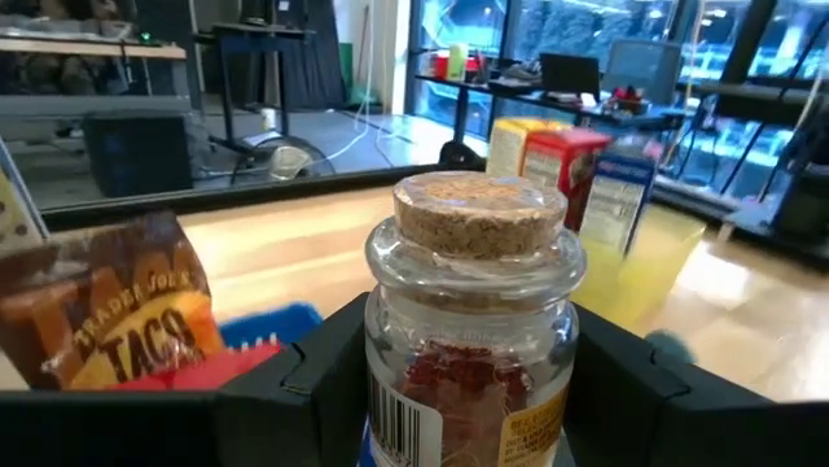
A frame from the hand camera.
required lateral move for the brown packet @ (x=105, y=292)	Left
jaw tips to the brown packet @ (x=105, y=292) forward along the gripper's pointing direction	33 millimeters
